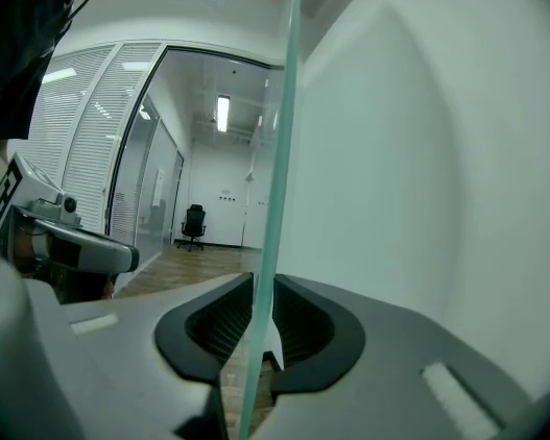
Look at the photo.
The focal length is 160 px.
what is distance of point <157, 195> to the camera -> 2.08 meters.
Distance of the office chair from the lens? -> 3.36 meters.
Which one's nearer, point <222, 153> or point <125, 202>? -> Point <125, 202>.
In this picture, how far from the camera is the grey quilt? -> Can't see any grey quilt.
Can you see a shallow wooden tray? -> No.
